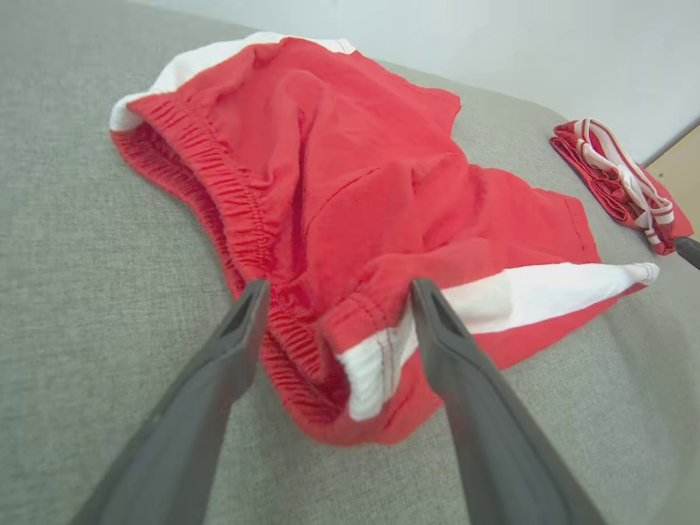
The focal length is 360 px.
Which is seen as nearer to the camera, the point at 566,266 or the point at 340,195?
the point at 340,195

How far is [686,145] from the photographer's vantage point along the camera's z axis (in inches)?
42.28

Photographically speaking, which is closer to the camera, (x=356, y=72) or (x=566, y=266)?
(x=566, y=266)

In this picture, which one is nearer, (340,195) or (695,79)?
(340,195)

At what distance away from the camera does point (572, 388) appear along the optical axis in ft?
0.675

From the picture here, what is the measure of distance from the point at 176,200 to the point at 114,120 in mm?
40

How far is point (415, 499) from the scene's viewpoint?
0.137 metres

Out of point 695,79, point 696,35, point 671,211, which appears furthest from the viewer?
point 695,79

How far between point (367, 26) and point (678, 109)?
1.024m

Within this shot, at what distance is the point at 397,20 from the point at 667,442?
56.0 centimetres

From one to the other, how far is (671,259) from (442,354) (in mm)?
452

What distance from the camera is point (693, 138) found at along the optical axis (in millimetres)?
1057

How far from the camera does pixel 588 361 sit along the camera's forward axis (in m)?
0.223

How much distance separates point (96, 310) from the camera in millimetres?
119

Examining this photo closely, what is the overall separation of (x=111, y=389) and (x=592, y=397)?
0.243m

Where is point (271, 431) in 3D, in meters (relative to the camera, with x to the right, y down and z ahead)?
(-0.028, 0.060, 0.127)

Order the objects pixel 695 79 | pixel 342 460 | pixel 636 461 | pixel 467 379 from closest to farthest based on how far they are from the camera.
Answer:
pixel 467 379
pixel 342 460
pixel 636 461
pixel 695 79

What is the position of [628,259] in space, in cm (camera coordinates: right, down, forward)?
(25.6, -0.3, 32.9)

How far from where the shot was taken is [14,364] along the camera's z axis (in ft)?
0.336

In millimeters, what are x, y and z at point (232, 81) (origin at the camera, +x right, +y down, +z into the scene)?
(-64, -99, 186)

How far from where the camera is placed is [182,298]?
0.134 metres

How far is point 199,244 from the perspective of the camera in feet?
0.484

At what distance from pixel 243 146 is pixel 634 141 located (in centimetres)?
127.7
